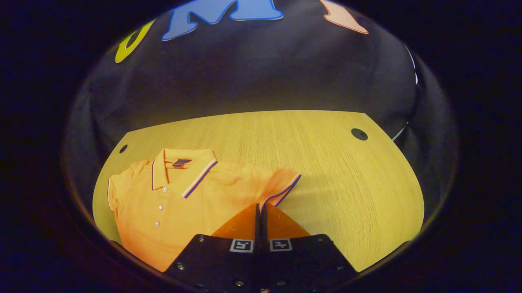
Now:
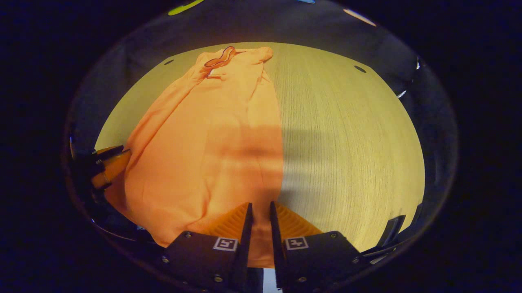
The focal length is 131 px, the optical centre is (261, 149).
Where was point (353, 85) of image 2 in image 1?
[356, 214]
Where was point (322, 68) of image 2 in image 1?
[306, 193]
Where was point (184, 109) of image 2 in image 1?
out of view
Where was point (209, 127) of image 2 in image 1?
out of view
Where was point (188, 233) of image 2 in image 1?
on the gripper
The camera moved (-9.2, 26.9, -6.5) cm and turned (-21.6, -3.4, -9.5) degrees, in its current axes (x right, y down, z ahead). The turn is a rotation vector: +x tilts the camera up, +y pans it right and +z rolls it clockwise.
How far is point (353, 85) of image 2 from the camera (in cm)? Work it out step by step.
Same point in image 1: (356, 214)
Lens distortion: too large to triangulate
Estimated depth ≈ 23.6 cm
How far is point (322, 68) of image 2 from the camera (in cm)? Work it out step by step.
Same point in image 1: (306, 193)
Lens distortion: too large to triangulate
Estimated depth ≈ 26.6 cm
